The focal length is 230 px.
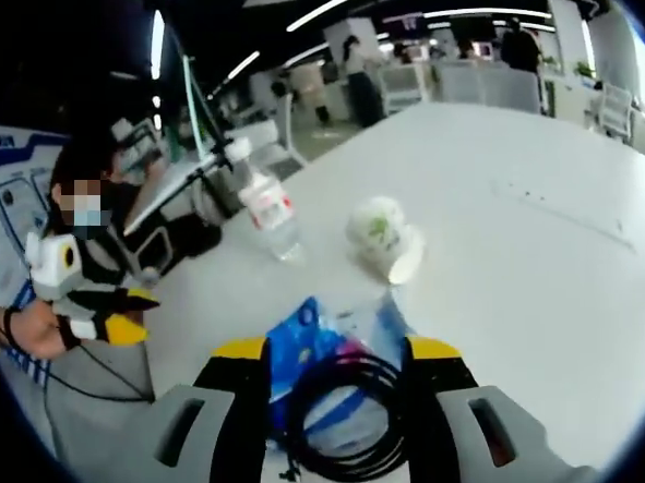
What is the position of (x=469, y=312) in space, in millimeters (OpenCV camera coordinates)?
(137, 68, 178)

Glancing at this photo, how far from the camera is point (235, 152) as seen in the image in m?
0.230

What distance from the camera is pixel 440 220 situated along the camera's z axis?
0.278m

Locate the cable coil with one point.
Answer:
(345,421)

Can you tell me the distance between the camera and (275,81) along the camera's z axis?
12.582 ft

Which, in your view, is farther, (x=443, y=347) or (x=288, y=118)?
(x=288, y=118)

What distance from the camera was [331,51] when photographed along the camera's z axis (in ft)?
10.009

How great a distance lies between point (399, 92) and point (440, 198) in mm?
2306

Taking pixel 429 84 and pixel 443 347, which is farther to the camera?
pixel 429 84

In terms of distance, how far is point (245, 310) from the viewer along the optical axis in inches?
11.05

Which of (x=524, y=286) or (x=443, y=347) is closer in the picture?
(x=443, y=347)

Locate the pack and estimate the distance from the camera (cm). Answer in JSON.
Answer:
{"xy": [307, 355], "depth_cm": 19.1}

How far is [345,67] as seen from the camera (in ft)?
8.676

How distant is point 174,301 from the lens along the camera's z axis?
0.348m

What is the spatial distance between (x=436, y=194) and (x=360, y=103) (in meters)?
3.285

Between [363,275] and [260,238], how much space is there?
211 millimetres

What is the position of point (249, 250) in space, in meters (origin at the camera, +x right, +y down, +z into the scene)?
(-0.124, 0.015, 0.379)

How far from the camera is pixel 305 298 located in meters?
0.264

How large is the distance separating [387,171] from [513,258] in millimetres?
290
